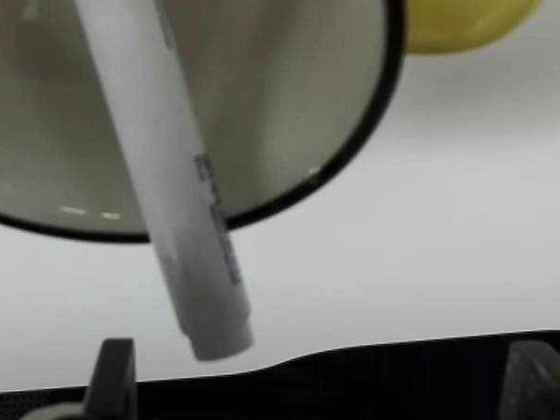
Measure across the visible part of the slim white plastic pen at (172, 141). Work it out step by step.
Actual size ≈ 1.5 cm
Edge pixels: (124, 155), (200, 133)
Size in the image = √((200 - 124)² + (155 - 133)²) = 79 px
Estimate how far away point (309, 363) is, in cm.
60.5
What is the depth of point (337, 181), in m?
0.270
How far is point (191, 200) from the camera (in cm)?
12.6
